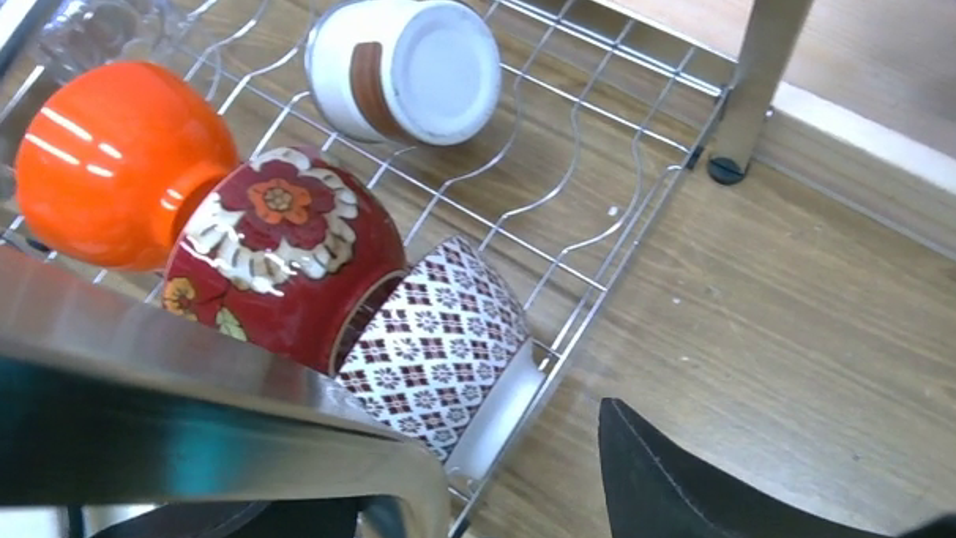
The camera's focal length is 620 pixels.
<question>If this photo were cut into a left photo and a right photo, which one, right or left, would the orange bowl seen at 123,150 mostly be missing from?</question>
<answer>right</answer>
<question>A puck slides from the red-patterned bowl seen at 289,257 horizontally toward the right border of the image. Will it go over the image's central vertical line?</question>
<answer>yes</answer>
